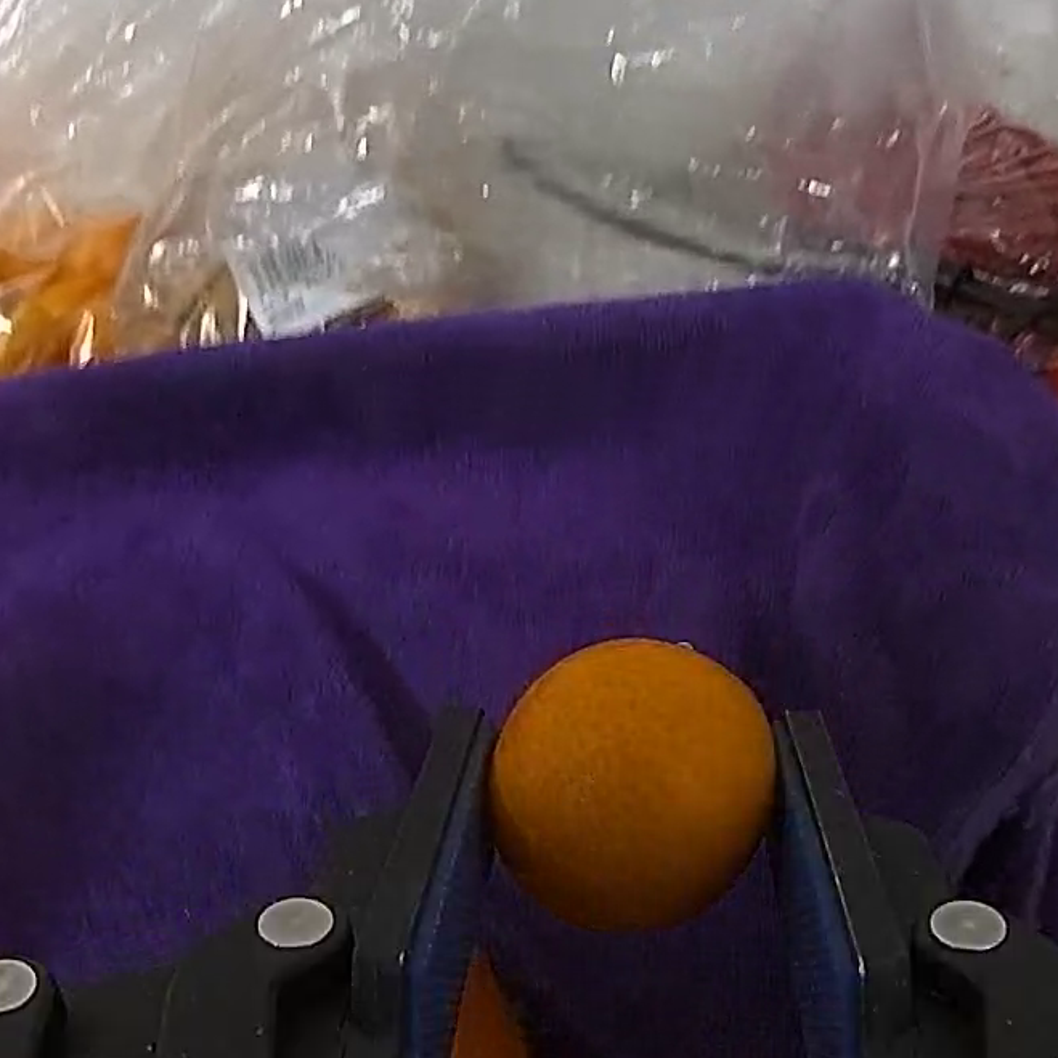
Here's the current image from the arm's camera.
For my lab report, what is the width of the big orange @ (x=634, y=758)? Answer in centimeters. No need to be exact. 3
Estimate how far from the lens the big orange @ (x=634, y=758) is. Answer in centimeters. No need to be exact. 10
